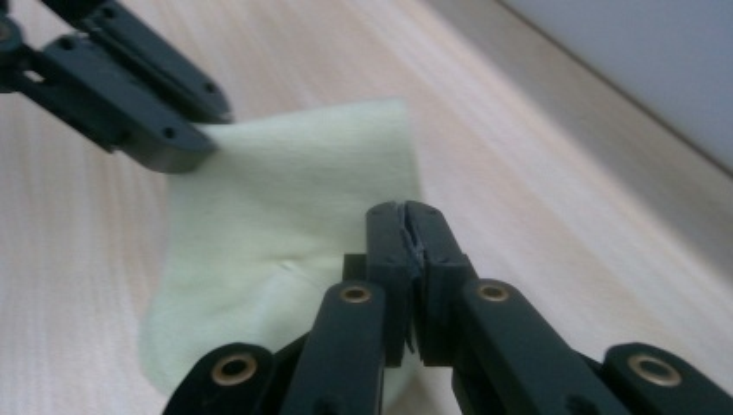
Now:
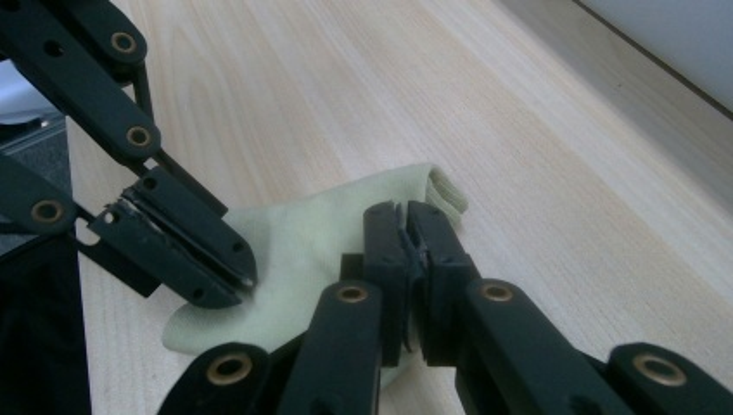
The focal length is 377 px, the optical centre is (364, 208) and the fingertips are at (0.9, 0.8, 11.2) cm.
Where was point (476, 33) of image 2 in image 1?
[431, 63]
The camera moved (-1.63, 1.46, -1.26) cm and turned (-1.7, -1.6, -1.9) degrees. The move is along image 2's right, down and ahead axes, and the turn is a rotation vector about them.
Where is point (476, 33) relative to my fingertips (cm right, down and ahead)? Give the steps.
Match in image 1: (431, 63)
Lens distortion: small
Without the rotation = (431, 63) rotated by (1.7, 1.6, 1.9) degrees = (448, 52)
Disparity in x = 448 - 476 = -28 px
Pixels from centre = 448 - 364 = 84 px
Depth = (focal length * move right - pixels from centre * move ahead) / disparity = (377 * (-1.63) - 84 * (-1.26)) / (-28) = (-614.51 - (-105.84)) / (-28) = -508.67 / (-28) = 18.2 cm
Right of the camera = (x - centre x) * depth / focal length = (476 - 364) * 18.2 / 377 = 5.4 cm
Down from the camera = (y - centre y) * depth / focal length = (33 - 208) * 18.2 / 377 = -8.4 cm
Offset = (right, down, depth) - fingertips = (5.4, -8.4, 18.2) - (0.9, 0.8, 11.2) = (4.5, -9.2, 7.0) cm
Between the fingers? no
